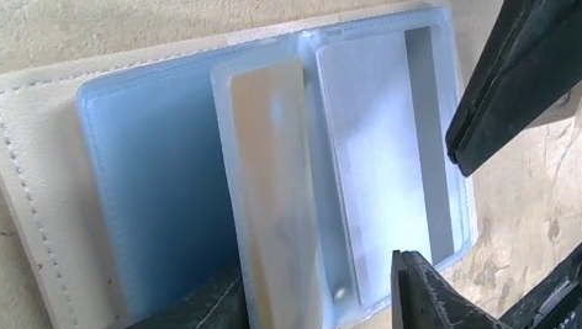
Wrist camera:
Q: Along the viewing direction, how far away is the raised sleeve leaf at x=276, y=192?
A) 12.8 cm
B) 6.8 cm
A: A) 12.8 cm
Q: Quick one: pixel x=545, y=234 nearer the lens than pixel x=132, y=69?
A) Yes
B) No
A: B) No
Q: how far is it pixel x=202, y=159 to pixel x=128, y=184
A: 1.9 cm
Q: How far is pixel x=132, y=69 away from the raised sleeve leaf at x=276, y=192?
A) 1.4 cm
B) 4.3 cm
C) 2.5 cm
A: B) 4.3 cm
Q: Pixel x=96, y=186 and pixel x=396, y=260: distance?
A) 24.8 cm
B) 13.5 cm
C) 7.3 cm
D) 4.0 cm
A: C) 7.3 cm
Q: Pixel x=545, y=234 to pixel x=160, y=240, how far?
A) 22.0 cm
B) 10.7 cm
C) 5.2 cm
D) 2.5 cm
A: A) 22.0 cm
